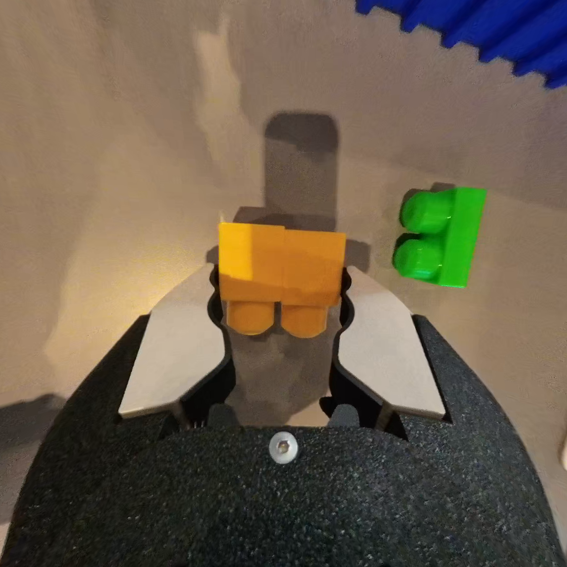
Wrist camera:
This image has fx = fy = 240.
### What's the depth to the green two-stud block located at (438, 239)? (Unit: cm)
16.3cm, roughly.

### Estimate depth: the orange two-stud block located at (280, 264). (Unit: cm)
11.5cm, roughly.

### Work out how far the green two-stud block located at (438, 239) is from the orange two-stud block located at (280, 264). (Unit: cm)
That's roughly 11.9cm.

